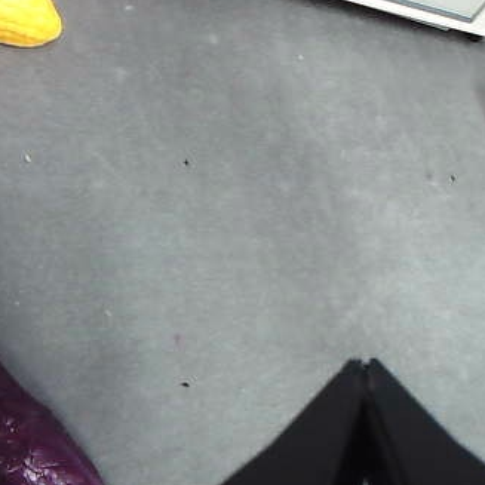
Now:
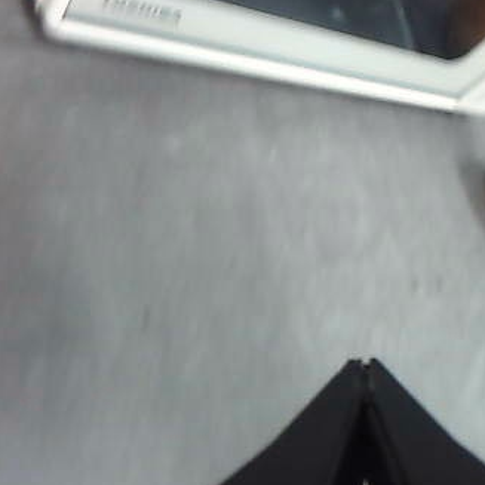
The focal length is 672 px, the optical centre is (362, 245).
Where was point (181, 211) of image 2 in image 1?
[218, 91]
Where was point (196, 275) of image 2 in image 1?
[229, 140]
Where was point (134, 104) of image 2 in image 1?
[180, 6]
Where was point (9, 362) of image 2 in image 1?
[75, 180]
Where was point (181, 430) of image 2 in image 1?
[214, 253]
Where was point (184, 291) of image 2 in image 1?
[219, 151]
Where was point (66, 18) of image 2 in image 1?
out of view
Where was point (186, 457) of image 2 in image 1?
[217, 273]
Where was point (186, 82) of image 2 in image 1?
out of view
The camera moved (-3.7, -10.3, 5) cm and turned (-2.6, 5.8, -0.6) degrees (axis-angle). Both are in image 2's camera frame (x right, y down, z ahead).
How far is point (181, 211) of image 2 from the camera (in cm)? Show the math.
In image 1: (218, 91)
Lens distortion: small
Corrected for the turn = (218, 91) rotated by (2.6, -5.8, 0.6) degrees = (145, 52)
Parallax in y = 52 - 211 = -159 px
Pixels from centre = 52 - 245 = -193 px
Depth = (focal length * move down - pixels from centre * move ahead) / parallax = (672 * (-10.3) - (-193) * 5) / (-159) = (-6921.6 - (-965)) / (-159) = -5956.6 / (-159) = 37.5 cm
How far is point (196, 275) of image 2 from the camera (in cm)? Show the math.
In image 1: (229, 140)
Lens distortion: small
Corrected for the turn = (229, 140) rotated by (2.6, -5.8, 0.6) degrees = (156, 104)
Parallax in y = 104 - 275 = -171 px
Pixels from centre = 104 - 245 = -141 px
Depth = (focal length * move down - pixels from centre * move ahead) / parallax = (672 * (-10.3) - (-141) * 5) / (-171) = (-6921.6 - (-705)) / (-171) = -6216.6 / (-171) = 36.4 cm
